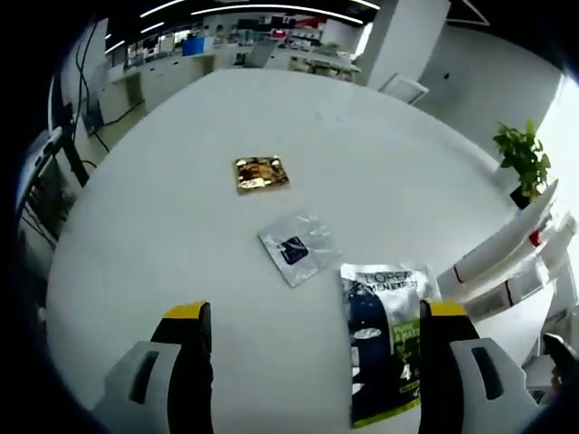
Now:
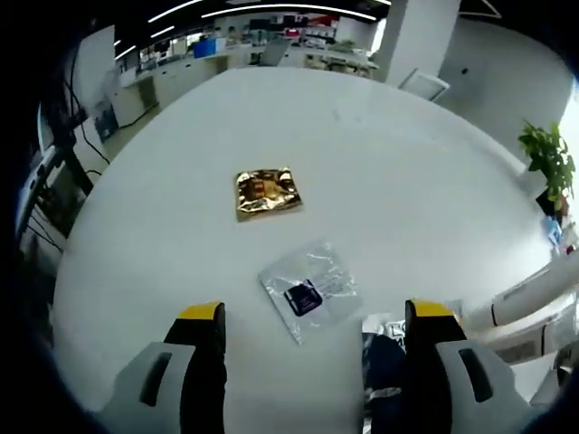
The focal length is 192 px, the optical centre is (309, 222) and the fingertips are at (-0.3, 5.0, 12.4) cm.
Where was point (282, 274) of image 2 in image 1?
[276, 233]
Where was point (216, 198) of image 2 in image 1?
[216, 180]
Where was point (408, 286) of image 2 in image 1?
[383, 249]
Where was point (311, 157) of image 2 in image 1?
[297, 149]
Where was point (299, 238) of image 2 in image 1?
[289, 207]
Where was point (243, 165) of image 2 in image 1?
[240, 154]
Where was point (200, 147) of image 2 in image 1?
[199, 139]
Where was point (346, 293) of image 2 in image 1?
[326, 249]
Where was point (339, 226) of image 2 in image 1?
[321, 200]
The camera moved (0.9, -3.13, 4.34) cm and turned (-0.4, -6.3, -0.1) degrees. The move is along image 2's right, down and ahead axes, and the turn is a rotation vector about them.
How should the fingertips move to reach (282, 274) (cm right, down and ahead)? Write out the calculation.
Same point in image 1: (276, 233)
Lens distortion: small
With the camera's turn undone = (276, 233) rotated by (0.4, 6.3, 0.1) degrees = (297, 231)
Shift in y = 231 - 274 = -43 px
Pixels from centre = 231 - 222 = 9 px
Depth = (focal length * move down - pixels from centre * move ahead) / shift = (192 * (-3.13) - 9 * 4.34) / (-43) = (-600.96 - 39.06) / (-43) = -640.02 / (-43) = 14.9 cm
Right of the camera ~ -2.1 cm
Down from the camera ~ 4.2 cm
From the fingertips = (right, down, depth) - fingertips = (-2.1, 4.2, 14.9) - (-0.3, 5.0, 12.4) = (-1.8, -0.8, 2.5) cm
Would the fingertips close on that exact spot? no
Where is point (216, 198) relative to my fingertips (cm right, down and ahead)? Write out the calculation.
Same point in image 1: (216, 180)
Lens distortion: too large to triangulate
Depth by eye ~ 18.0 cm
Right of the camera ~ -9.5 cm
Down from the camera ~ -2.5 cm
From the fingertips = (right, down, depth) - fingertips = (-9.5, -2.5, 18.0) - (-0.3, 5.0, 12.4) = (-9.2, -7.5, 5.6) cm
Would the fingertips close on that exact spot? no
